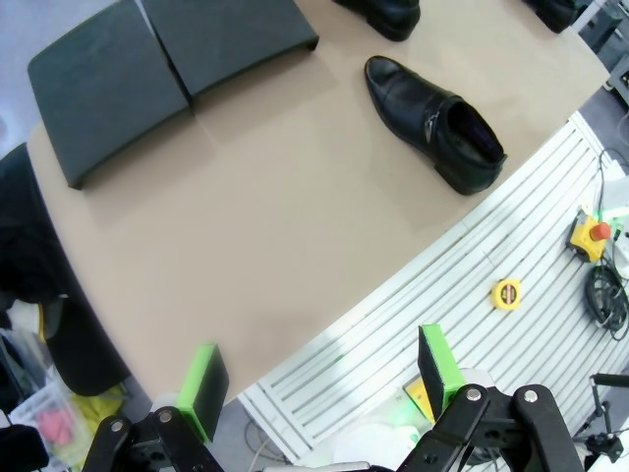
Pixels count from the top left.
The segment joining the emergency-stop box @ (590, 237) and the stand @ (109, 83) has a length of 36.9 in.
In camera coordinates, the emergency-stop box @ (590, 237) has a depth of 24.0 in.
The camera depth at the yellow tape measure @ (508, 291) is 24.4 in.
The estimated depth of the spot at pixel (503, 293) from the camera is 24.7 in.
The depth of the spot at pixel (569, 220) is 26.7 in.
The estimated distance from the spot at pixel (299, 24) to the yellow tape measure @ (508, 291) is 23.7 in.
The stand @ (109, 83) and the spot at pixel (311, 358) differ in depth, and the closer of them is the stand @ (109, 83).
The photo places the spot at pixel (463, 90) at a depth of 22.0 in.
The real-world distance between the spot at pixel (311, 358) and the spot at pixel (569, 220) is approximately 25.5 in.
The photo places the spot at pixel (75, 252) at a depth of 18.3 in.
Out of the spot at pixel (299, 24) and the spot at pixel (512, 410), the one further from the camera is the spot at pixel (299, 24).
